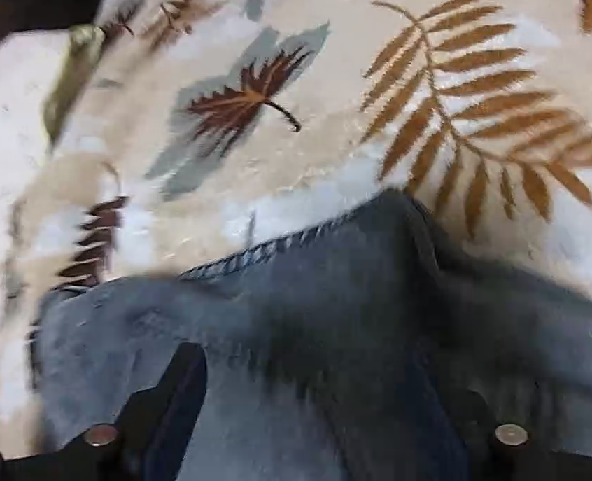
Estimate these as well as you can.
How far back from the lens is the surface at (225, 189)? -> 0.259 m.
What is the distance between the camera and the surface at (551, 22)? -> 0.183 m.
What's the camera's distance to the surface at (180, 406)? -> 0.092 m.
